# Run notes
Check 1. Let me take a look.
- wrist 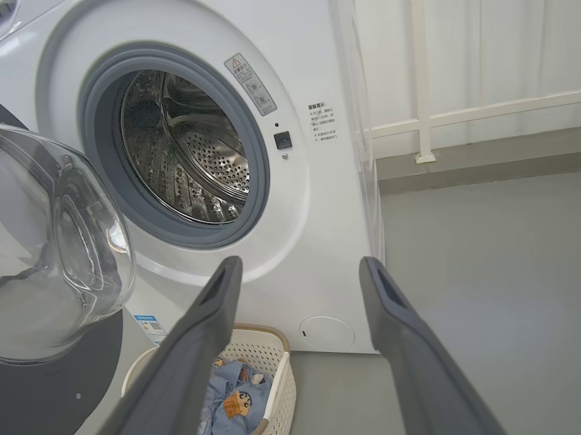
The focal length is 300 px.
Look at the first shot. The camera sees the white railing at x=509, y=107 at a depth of 1.008 m.
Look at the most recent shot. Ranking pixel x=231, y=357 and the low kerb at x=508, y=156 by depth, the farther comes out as the low kerb at x=508, y=156.
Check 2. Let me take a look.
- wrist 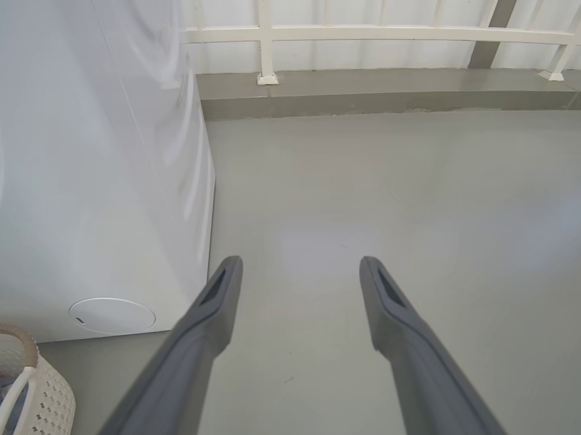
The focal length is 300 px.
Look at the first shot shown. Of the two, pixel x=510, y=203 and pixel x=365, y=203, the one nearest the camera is pixel x=365, y=203.
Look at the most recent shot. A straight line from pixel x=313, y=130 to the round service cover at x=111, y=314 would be 0.725 m long.
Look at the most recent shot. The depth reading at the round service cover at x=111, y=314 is 0.384 m.
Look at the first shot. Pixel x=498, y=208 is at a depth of 0.888 m.
